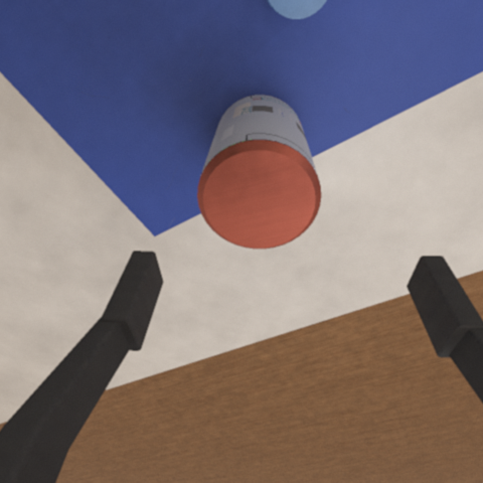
Would you say the can @ (259,176) is left or right of the gripper?
left
How far away from the viewer does the can @ (259,176) sit?
Estimated at 17.4cm.
Relative to where the hand is now, is the surface at (379,5) left or right?
Pretty sure it's right.
Find: distance between gripper tips and the surface at (335,305).
It's 29.0cm.
